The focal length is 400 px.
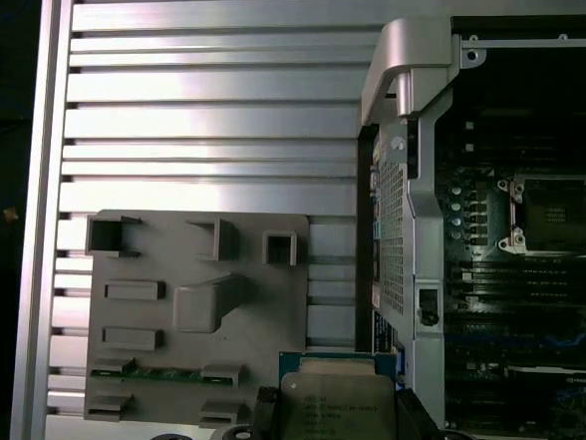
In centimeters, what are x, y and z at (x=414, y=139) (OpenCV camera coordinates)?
(7.4, -4.9, 24.0)

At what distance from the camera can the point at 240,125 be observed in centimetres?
40.0

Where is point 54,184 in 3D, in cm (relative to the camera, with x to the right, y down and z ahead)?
(-25.0, -3.8, 40.5)

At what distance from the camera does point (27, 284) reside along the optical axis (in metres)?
0.398

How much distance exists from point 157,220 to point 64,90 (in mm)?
177

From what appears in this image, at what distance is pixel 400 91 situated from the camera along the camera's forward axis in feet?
0.779

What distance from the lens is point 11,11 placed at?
1239 millimetres

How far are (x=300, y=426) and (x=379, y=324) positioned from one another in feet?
0.803

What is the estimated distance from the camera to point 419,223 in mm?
220

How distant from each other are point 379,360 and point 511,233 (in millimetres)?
273

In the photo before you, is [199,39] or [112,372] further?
[199,39]

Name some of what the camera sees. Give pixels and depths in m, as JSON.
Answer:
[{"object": "cpu", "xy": [335, 407], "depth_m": 0.132}]

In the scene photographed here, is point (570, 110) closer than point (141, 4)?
Yes

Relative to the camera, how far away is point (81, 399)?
1.268 ft

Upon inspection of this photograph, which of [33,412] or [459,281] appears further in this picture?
[33,412]

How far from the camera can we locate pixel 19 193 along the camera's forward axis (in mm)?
1173

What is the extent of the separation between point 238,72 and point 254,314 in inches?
9.66

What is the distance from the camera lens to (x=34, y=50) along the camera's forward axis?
1.221 m
